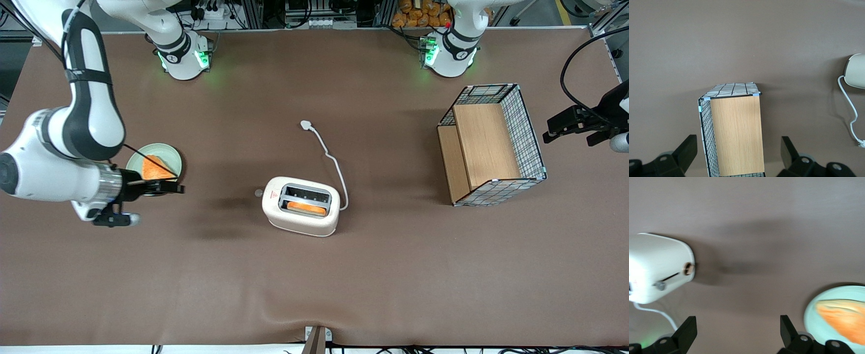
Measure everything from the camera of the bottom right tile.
(1) left/right + up/down from the gripper's centerline to the round tan dial near (688, 269)
[inches] Return JSON. Use signs: + is right and down.
Solution: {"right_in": -6.4, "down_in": -0.5}
(2) Whether the grey button near (660, 285) is to the gripper's right. Return JSON.
Solution: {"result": false}
(3) Is the toaster near (655, 258) positioned to the left or right of the gripper in this frame? Return JSON.
Solution: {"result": "left"}
(4) how far till the fingertips are even with the round tan dial near (688, 269)
[inches] Return JSON.
Solution: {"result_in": 9.8}
(5) How far in the gripper's pointing direction does the grey button near (660, 285) lie beyond the fingertips, in inches? Return JSON.
Solution: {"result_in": 5.9}
(6) Vertical misalignment, gripper frame, to the toaster near (655, 258): how much and which way, in inches? Return JSON. Positive means down.
Solution: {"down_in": -1.9}
